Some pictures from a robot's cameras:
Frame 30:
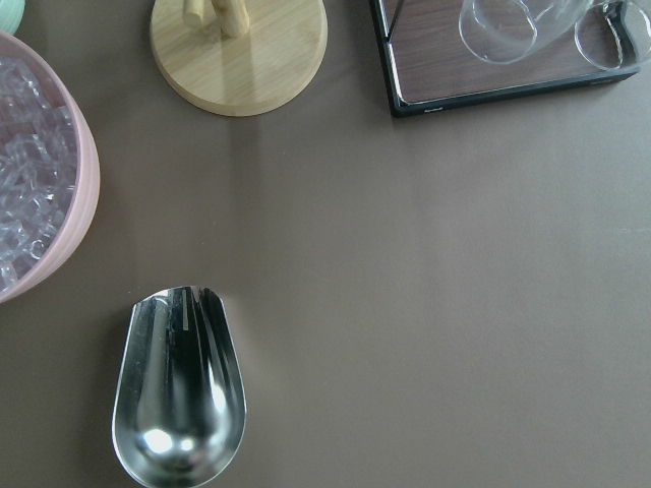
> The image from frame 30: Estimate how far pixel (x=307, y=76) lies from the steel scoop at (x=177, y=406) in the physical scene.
0.289 m.
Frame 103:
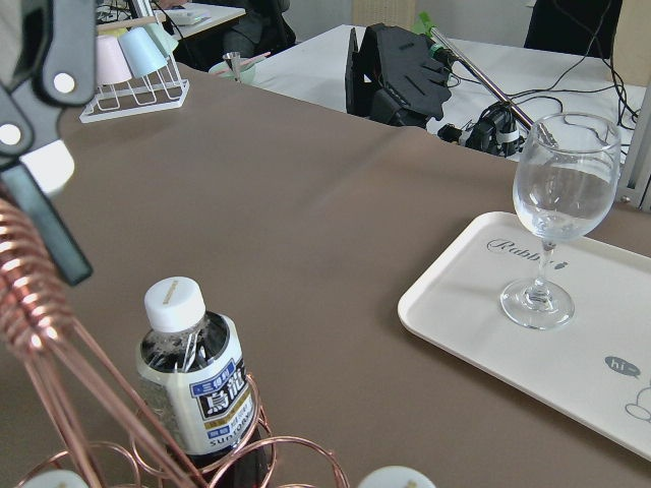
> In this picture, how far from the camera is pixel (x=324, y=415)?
0.425 m.
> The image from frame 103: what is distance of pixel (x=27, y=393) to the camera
0.488 m.
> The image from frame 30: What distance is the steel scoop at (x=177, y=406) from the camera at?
0.356 m.
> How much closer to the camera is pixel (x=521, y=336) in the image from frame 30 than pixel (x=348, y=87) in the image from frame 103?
0.524 m.
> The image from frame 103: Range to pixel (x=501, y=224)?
0.587 m.
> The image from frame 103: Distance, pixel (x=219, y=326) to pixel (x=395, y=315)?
0.260 m.
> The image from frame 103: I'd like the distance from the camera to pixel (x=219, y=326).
0.284 m.
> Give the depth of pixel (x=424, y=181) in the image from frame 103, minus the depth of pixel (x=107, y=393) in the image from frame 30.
0.303 m.
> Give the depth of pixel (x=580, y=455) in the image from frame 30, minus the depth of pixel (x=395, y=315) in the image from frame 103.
-0.117 m.
